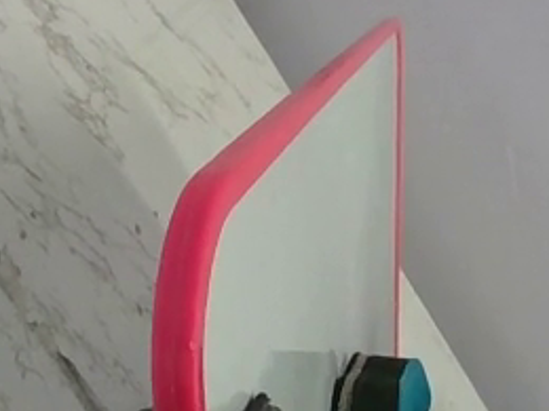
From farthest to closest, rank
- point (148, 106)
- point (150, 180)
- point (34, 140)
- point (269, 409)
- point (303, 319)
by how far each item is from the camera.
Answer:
point (148, 106)
point (150, 180)
point (34, 140)
point (303, 319)
point (269, 409)

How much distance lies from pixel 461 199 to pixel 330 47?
7.82 inches

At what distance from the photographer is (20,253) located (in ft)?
1.17

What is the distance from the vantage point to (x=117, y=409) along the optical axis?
0.35 meters

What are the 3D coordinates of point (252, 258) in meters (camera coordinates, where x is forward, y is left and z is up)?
(0.140, 0.004, -0.009)

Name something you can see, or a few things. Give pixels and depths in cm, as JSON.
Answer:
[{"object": "eraser", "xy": [404, 405], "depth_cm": 24.3}]

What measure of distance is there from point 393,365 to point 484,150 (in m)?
0.61

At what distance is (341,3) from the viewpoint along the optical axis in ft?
2.74

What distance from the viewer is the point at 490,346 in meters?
0.88

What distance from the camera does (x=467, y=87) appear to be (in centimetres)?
82.1

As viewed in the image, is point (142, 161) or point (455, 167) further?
point (455, 167)

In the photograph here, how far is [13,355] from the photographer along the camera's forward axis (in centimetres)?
32.1

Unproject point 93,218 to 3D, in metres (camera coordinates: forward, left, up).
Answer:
(0.421, 0.092, -0.007)

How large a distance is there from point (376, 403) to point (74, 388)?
15.4 centimetres

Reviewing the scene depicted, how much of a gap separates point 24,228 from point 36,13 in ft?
0.55

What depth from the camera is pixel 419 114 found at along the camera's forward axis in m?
0.84

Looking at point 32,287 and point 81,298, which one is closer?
point 32,287

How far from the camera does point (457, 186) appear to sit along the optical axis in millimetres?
846
